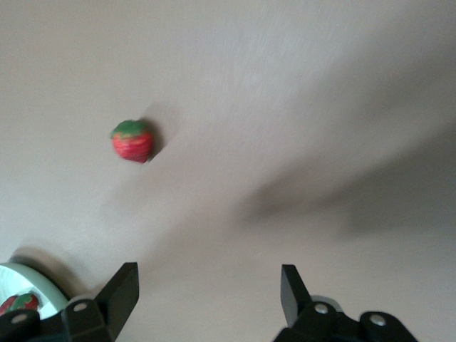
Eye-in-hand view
What is the lateral distance, with direction, from the gripper tips to the small red strawberry at pixel 132,138 (cm)? Tell me briefly.
=> Estimate: 7.0 cm to the left.
on the wrist cam picture how far up or down is the small red strawberry at pixel 132,138 from where the fingers aim
[cm] Tell me briefly.
=> 8.0 cm up.
tool tip to the pale mint-green plate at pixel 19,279, distance please
[cm] Tell me briefly.
=> The pale mint-green plate is 41.2 cm away.
